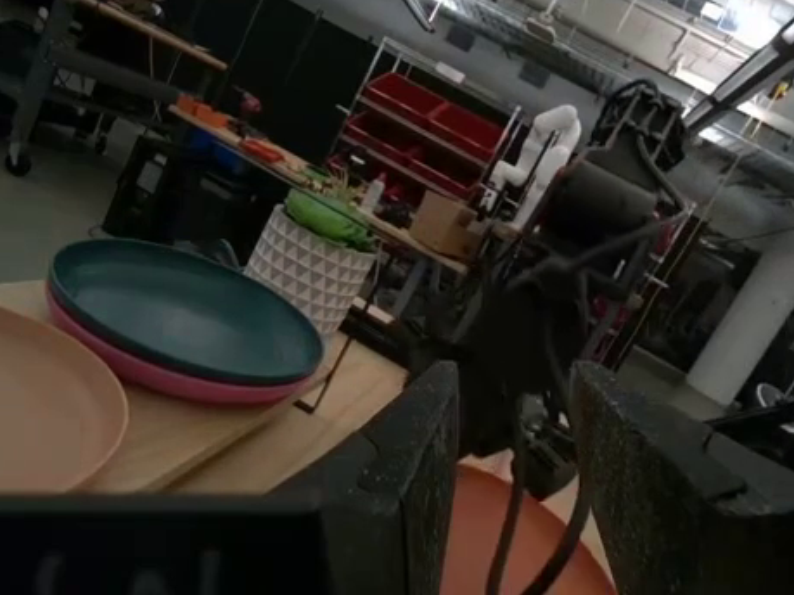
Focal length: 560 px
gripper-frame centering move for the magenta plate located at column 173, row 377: Left: 0.20 meters and down: 0.11 meters.
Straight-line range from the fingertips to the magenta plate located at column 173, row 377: 0.31 meters.
